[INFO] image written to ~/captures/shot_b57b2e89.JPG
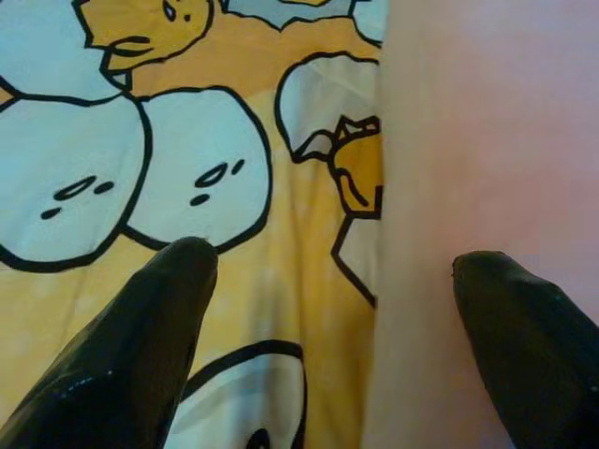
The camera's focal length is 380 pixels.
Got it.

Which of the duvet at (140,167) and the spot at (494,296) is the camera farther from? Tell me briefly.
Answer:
Looks like the duvet at (140,167).
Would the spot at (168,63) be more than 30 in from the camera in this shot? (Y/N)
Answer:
N
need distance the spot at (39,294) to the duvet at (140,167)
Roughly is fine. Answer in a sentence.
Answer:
My estimate is 4 in.
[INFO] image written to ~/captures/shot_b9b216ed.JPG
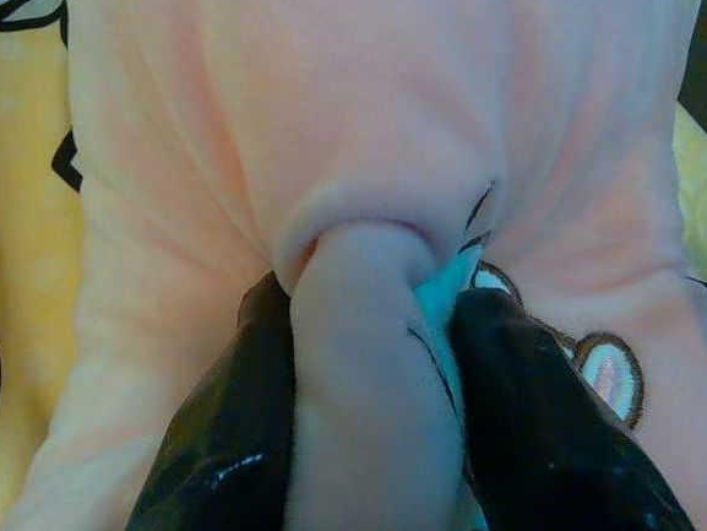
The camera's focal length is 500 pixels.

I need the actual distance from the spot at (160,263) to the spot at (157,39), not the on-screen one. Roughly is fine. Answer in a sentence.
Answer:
They're about 2 in apart.
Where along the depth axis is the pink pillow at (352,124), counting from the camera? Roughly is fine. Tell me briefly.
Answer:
About 3 in from the camera.
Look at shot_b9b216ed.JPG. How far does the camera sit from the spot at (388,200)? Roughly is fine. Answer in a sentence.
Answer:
Its depth is about 3 in.
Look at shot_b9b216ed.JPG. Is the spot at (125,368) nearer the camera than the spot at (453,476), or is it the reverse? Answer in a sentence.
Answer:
The spot at (453,476) is closer.
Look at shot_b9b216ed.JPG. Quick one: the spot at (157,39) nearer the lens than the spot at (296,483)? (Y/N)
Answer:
N
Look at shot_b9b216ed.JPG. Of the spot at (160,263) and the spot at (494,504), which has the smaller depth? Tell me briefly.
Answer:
Closer: the spot at (494,504)
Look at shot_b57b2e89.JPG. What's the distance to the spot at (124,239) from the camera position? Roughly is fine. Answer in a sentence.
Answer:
The spot at (124,239) sits about 8 in away.
